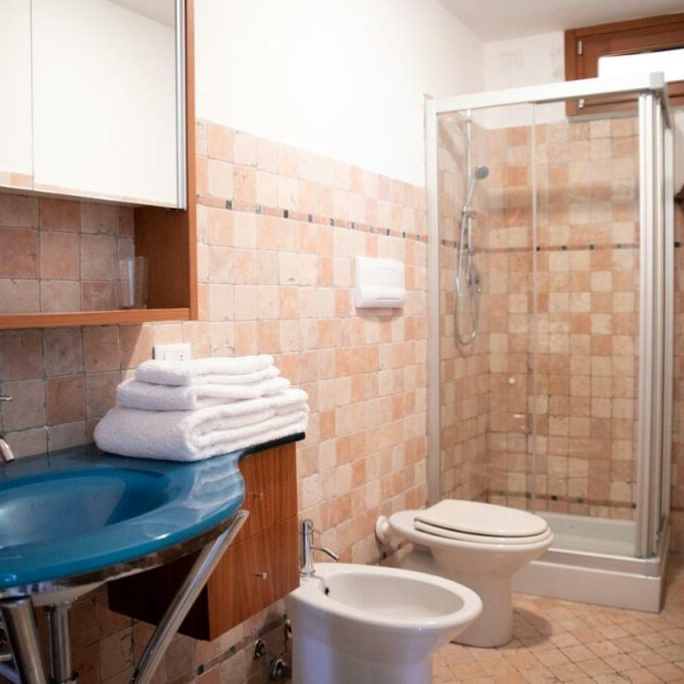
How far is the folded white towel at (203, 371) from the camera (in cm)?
147.4
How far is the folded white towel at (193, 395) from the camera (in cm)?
144.5
